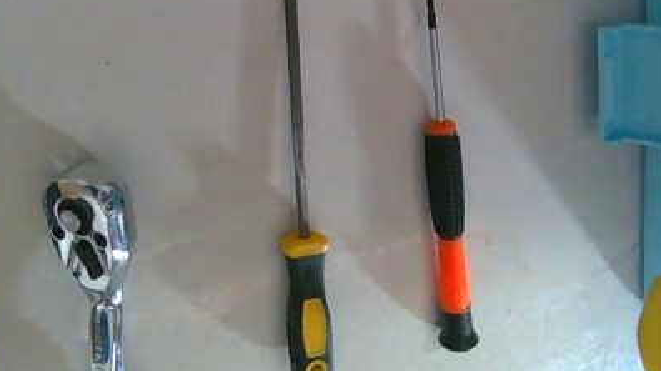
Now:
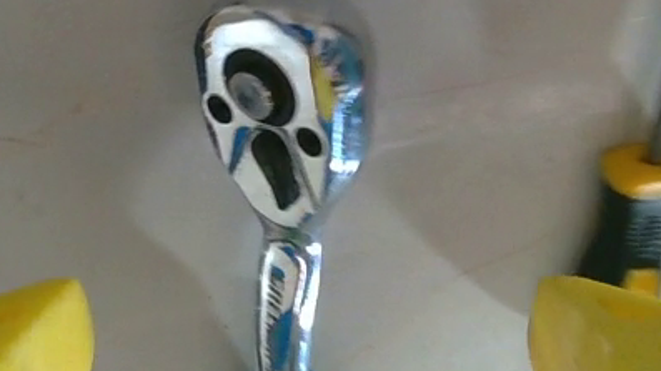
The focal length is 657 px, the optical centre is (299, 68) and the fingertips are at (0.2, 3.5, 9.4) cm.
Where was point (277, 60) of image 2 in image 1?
[80, 202]
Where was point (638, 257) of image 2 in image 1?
[308, 292]
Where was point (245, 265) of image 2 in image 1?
[85, 331]
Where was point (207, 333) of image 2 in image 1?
out of view
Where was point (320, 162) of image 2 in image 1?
[107, 250]
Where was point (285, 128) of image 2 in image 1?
[89, 236]
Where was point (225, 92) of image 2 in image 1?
[60, 223]
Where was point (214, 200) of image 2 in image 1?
[65, 292]
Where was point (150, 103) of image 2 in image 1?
[24, 238]
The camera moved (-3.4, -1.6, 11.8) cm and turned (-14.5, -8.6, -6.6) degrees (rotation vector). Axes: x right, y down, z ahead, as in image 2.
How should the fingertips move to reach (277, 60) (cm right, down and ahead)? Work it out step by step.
Match in image 1: (80, 202)
Lens distortion: small
With the camera's turn undone = (80, 202) rotated by (14.5, 8.6, 6.6) degrees = (184, 13)
Parallax in x = 184 - 277 = -93 px
Pixels from centre = 184 - 299 = -115 px
Depth = (focal length * move right - pixels from centre * move ahead) / parallax = (657 * (-3.4) - (-115) * 11.8) / (-93) = (-2233.8 - (-1357)) / (-93) = -876.8 / (-93) = 9.4 cm
Right of the camera = (x - centre x) * depth / focal length = (277 - 299) * 9.4 / 657 = -0.3 cm
Down from the camera = (y - centre y) * depth / focal length = (60 - 68) * 9.4 / 657 = -0.1 cm
From the fingertips = (right, down, depth) - fingertips = (-0.3, -0.1, 9.4) - (0.2, 3.5, 9.4) = (-0.5, -3.6, 0.0) cm
Is that point where the fingertips would close? no
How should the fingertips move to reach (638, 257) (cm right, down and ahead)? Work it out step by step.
Match in image 1: (308, 292)
Lens distortion: small
With the camera's turn undone = (308, 292) rotated by (14.5, 8.6, 6.6) degrees = (389, 124)
Parallax in x = 389 - 638 = -249 px
Pixels from centre = 389 - 299 = 90 px
Depth = (focal length * move right - pixels from centre * move ahead) / parallax = (657 * (-3.4) - 90 * 11.8) / (-249) = (-2233.8 - 1062) / (-249) = -3295.8 / (-249) = 13.2 cm
Right of the camera = (x - centre x) * depth / focal length = (638 - 299) * 13.2 / 657 = 6.8 cm
Down from the camera = (y - centre y) * depth / focal length = (257 - 68) * 13.2 / 657 = 3.8 cm
From the fingertips = (right, down, depth) - fingertips = (6.8, 3.8, 13.2) - (0.2, 3.5, 9.4) = (6.6, 0.3, 3.8) cm
Is that point where the fingertips would close? no
